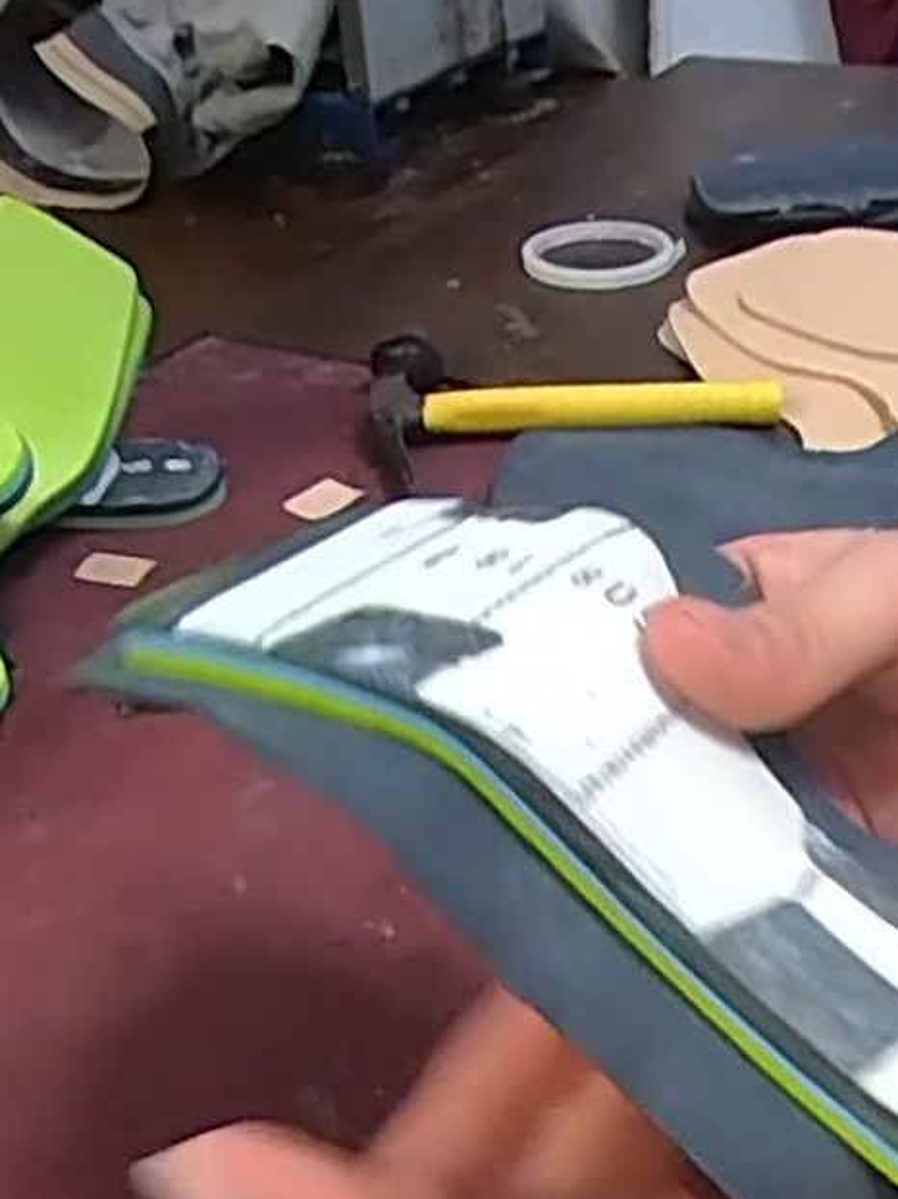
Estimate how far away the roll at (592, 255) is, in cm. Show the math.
Edge pixels: (519, 255), (685, 255)
Real size ≈ 10.0 cm
Size in the image = 685 - 519 = 166 px
Focal length ≈ 1360 px
Depth = focal length * real size / size in the image = 1360 * 10.0 / 166 = 81.9 cm
